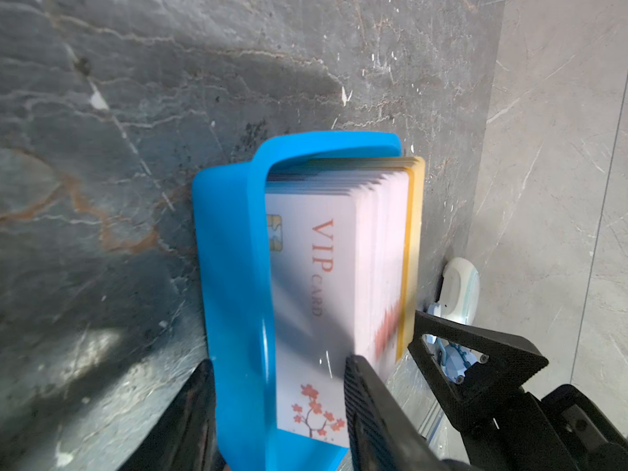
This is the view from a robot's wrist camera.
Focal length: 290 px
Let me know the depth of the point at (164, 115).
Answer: 3 inches
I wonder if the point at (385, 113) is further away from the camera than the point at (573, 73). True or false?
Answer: false
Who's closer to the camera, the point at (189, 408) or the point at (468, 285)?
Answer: the point at (189, 408)
